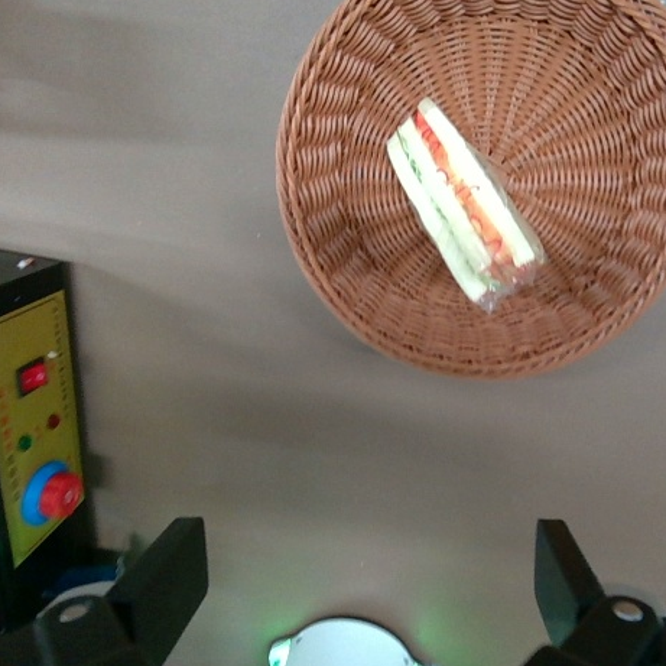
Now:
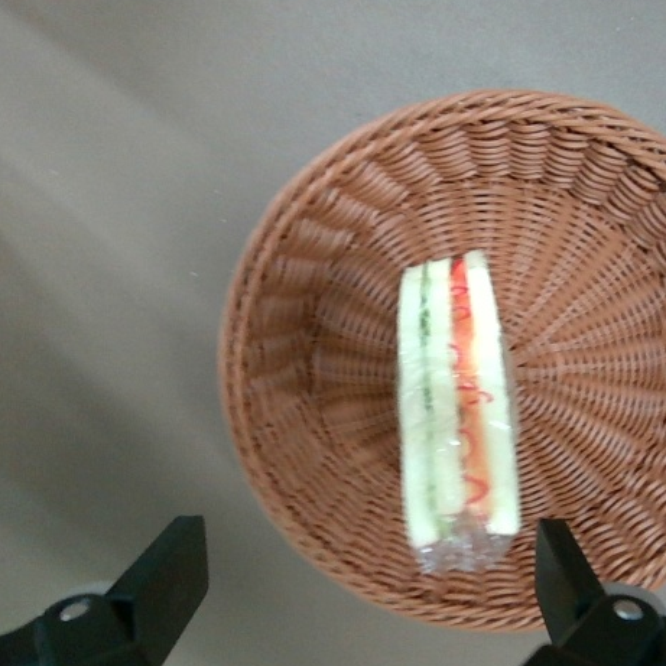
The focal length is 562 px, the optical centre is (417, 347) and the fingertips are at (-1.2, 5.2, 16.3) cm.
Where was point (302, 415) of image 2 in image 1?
[379, 285]
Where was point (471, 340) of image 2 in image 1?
[447, 158]
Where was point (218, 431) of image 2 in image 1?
[334, 327]
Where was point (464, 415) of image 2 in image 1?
[467, 207]
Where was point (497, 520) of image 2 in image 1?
[518, 256]
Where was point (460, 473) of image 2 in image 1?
[480, 242]
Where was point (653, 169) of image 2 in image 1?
out of view
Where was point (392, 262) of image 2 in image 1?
[377, 144]
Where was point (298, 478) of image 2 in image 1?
[400, 326]
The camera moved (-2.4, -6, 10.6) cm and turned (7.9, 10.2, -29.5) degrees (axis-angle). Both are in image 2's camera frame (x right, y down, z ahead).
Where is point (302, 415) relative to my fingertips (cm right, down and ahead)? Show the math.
Same point in image 1: (379, 285)
Lens distortion: small
Corrected for the turn = (379, 285) rotated by (-7.9, -10.2, 29.5) degrees = (298, 323)
Parallax in y = 323 - 415 = -92 px
Pixels from centre = 323 - 347 = -24 px
Depth = (focal length × move down - pixels from centre × move ahead) / parallax = (562 × (-6) - (-24) × 10.6) / (-92) = (-3372 - (-254.4)) / (-92) = -3117.6 / (-92) = 33.9 cm
Right of the camera = (x - centre x) × depth / focal length = (302 - 417) × 33.9 / 562 = -6.9 cm
Down from the camera = (y - centre y) × depth / focal length = (415 - 347) × 33.9 / 562 = 4.1 cm
From the fingertips = (right, down, depth) - fingertips = (-6.9, 4.1, 33.9) - (-1.2, 5.2, 16.3) = (-5.7, -1.1, 17.6) cm
Is that point where the fingertips would close? no
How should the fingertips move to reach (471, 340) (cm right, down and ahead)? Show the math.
Same point in image 1: (447, 158)
Lens distortion: small
Corrected for the turn = (447, 158) rotated by (-7.9, -10.2, 29.5) degrees = (418, 252)
Parallax in y = 252 - 340 = -88 px
Pixels from centre = 252 - 347 = -95 px
Depth = (focal length × move down - pixels from centre × move ahead) / parallax = (562 × (-6) - (-95) × 10.6) / (-88) = (-3372 - (-1007)) / (-88) = -2365 / (-88) = 26.9 cm
Right of the camera = (x - centre x) × depth / focal length = (471 - 417) × 26.9 / 562 = 2.6 cm
Down from the camera = (y - centre y) × depth / focal length = (340 - 347) × 26.9 / 562 = -0.3 cm
From the fingertips = (right, down, depth) - fingertips = (2.6, -0.3, 26.9) - (-1.2, 5.2, 16.3) = (3.8, -5.5, 10.6) cm
Is that point where the fingertips would close? no
